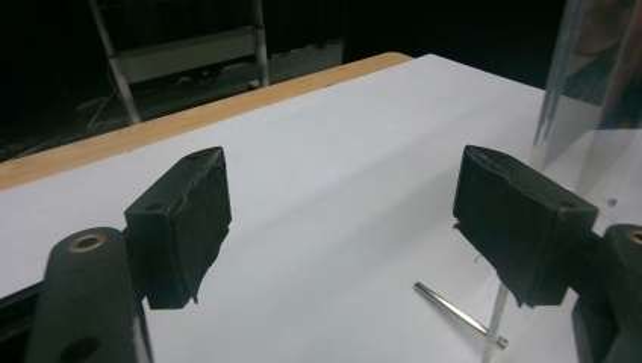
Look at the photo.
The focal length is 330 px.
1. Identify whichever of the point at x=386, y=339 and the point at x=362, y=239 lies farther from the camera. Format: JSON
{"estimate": "point at x=362, y=239"}
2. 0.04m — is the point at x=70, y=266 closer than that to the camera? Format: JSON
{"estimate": false}
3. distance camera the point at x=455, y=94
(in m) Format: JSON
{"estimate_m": 0.552}
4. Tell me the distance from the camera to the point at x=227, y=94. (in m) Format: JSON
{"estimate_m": 2.033}
